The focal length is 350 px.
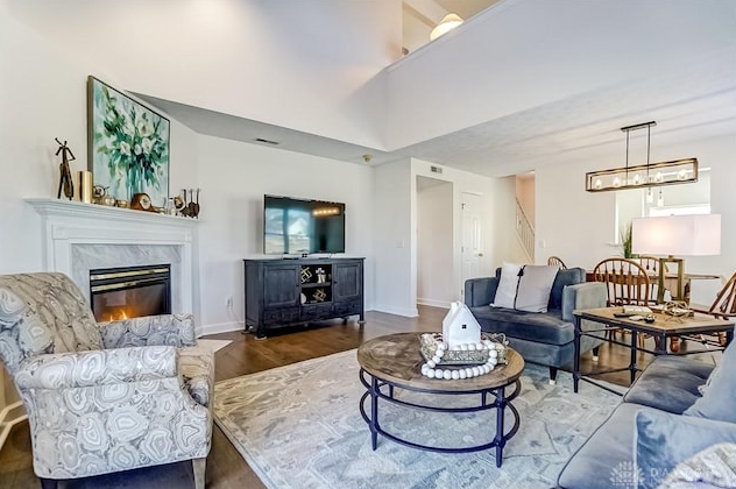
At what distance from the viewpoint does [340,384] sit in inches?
105

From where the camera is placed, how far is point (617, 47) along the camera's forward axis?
2902 millimetres

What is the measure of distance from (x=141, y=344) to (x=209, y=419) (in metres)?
0.83

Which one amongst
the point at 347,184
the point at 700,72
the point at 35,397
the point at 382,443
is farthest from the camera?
the point at 347,184

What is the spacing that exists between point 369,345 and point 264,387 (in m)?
1.03

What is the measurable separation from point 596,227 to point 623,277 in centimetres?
194

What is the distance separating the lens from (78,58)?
2621 millimetres

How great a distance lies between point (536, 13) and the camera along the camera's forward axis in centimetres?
336

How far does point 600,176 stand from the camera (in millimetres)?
4632

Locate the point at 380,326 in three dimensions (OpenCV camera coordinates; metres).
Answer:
(0.16, 1.11, 4.71)

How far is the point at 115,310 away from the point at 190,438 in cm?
221

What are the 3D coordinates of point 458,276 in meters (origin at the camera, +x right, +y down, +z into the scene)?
(1.60, 0.57, 6.19)

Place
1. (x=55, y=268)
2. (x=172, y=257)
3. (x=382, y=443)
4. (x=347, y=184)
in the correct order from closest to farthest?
(x=382, y=443), (x=55, y=268), (x=172, y=257), (x=347, y=184)

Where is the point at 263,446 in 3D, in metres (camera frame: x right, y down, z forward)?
(-0.56, 1.08, 1.85)

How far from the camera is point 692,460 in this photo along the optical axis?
69 cm

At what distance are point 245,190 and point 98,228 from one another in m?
1.94

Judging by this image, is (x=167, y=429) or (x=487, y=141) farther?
(x=487, y=141)

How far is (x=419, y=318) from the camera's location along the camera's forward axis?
5.19 m

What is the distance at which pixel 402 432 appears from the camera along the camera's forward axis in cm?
198

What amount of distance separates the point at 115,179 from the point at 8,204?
0.91 metres

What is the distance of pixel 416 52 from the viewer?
4471 millimetres

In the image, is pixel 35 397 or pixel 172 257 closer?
pixel 35 397

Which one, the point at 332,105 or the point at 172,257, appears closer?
the point at 172,257
